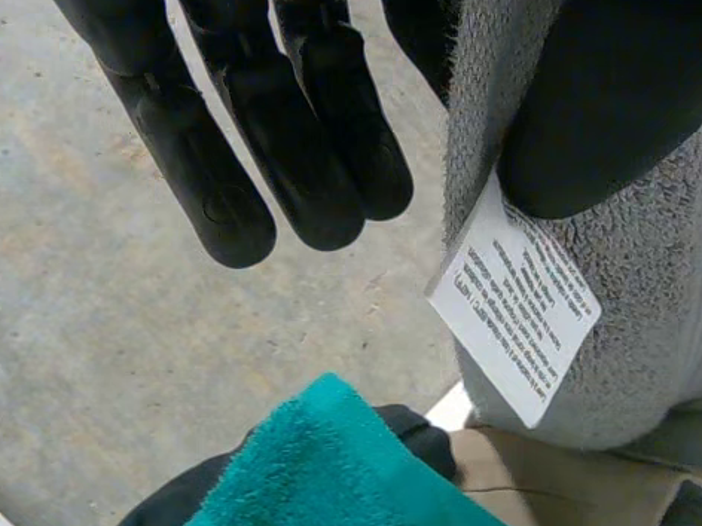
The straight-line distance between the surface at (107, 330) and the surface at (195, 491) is 16.1in.
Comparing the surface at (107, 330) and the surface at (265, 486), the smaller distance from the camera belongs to the surface at (265, 486).
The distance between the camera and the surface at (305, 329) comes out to 24.3in.
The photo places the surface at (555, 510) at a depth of 10.9in.
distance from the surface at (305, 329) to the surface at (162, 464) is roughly 7.7in
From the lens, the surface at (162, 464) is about 23.7in away.
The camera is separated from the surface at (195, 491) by 9.1in.
